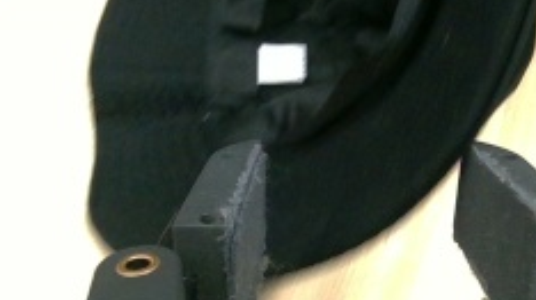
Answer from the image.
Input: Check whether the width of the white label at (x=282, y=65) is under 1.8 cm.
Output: No.
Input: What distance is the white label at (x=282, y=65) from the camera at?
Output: I'd say 30.2 cm.
